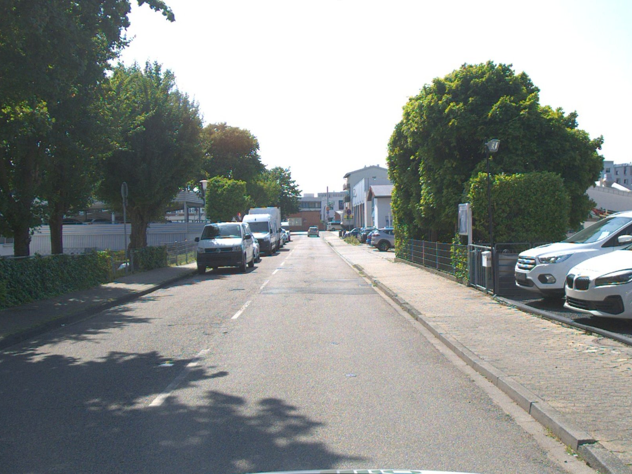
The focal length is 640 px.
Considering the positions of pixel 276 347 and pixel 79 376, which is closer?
pixel 79 376

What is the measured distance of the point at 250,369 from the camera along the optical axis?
7351 millimetres

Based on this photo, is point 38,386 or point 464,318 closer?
point 38,386

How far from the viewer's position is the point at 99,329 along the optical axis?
1120cm

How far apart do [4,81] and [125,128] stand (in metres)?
9.32

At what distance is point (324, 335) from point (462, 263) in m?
8.37

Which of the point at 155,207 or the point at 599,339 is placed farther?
the point at 155,207

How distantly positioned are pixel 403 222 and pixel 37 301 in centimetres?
1671

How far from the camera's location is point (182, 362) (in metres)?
8.03

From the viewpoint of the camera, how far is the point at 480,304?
12722 millimetres

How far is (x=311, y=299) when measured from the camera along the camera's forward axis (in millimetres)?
15095

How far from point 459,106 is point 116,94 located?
10.7m

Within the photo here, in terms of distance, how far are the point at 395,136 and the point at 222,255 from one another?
798cm

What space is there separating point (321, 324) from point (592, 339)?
4.44 m

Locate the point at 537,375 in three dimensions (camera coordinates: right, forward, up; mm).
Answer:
(2310, 6600, -1378)

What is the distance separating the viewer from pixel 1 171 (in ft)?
55.5

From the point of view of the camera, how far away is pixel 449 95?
18875 mm

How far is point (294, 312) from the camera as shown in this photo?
12543 mm

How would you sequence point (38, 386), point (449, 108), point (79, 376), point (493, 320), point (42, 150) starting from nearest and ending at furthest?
point (38, 386), point (79, 376), point (493, 320), point (42, 150), point (449, 108)

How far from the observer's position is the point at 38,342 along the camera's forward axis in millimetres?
10244

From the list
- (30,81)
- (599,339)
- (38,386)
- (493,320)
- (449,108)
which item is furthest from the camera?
(449,108)

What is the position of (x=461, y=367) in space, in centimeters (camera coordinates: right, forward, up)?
(175, 765, -151)

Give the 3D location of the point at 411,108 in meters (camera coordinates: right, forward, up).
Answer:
(3.04, 20.08, 3.87)
